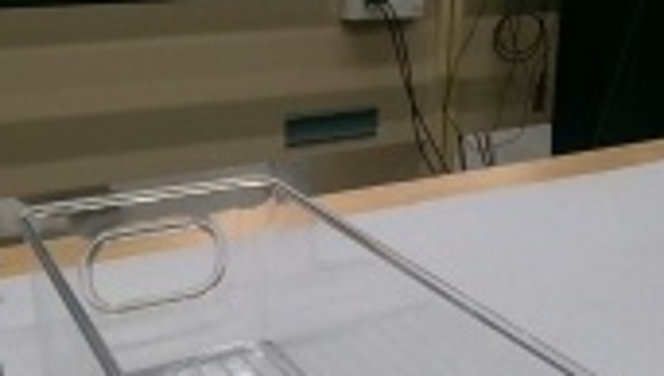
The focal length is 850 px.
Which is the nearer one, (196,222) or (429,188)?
(196,222)

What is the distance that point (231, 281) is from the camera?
13.15 inches

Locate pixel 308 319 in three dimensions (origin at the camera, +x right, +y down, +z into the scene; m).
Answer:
(-0.009, 0.051, 0.321)

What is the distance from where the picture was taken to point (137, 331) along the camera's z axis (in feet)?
1.10

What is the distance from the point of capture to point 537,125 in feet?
6.52

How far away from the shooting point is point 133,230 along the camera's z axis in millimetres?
305

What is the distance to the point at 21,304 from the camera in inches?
15.65

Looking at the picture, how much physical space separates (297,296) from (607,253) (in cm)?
21.4

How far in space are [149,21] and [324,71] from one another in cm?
36.7

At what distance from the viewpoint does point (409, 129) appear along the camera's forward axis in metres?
1.82

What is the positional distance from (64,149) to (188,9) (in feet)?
1.08

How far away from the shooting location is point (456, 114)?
1872 mm

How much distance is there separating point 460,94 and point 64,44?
0.85 meters

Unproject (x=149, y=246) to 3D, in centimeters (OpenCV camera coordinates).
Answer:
(-6.8, 2.2, 31.1)

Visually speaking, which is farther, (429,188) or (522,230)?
(429,188)

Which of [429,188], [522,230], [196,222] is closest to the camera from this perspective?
[196,222]

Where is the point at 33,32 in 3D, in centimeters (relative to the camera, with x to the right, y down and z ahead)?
(-49.3, -25.5, 138.9)

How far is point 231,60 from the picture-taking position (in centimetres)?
157.6

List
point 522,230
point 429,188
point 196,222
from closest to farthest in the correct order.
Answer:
point 196,222
point 522,230
point 429,188

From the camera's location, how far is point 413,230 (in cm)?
49.2

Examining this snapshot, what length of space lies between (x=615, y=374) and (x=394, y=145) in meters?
1.48

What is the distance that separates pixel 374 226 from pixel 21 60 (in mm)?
1074
